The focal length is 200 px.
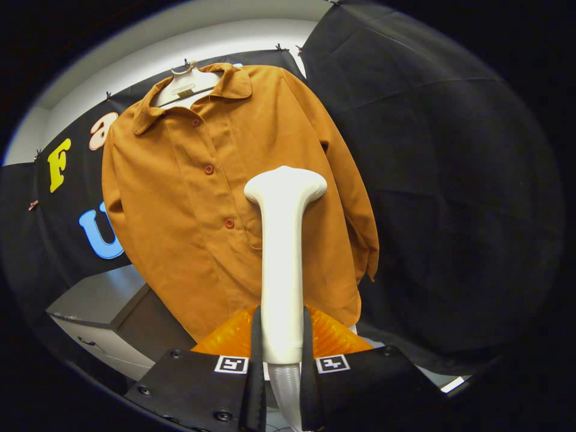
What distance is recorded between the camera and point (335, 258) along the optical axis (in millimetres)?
313

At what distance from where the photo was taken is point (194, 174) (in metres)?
0.272

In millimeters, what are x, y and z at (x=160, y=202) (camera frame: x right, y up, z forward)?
(-202, 27, 266)

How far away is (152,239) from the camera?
0.265 meters

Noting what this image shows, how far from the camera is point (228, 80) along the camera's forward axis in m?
0.253

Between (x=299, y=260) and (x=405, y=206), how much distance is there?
0.577 m

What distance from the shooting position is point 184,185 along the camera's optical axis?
0.889 feet

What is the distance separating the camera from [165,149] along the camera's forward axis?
259mm

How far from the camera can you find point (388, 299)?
747mm

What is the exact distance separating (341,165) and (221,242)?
0.808 ft

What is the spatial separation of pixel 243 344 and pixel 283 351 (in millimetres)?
26

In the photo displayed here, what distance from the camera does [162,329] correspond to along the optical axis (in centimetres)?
24.1

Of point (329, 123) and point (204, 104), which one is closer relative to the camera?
point (204, 104)

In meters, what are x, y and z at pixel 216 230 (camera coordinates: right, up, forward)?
(-0.109, -0.025, 0.284)

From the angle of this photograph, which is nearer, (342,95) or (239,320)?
(239,320)

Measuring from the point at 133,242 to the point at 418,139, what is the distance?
73.5 centimetres

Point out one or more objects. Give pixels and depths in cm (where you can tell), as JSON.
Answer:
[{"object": "white garment steamer", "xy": [284, 252], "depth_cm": 13.7}, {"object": "orange-brown buttoned shirt", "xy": [207, 197], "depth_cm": 27.8}, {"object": "pale hanger", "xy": [187, 84]}, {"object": "drawer handle", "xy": [92, 344]}]

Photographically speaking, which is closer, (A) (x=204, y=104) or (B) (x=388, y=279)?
(A) (x=204, y=104)
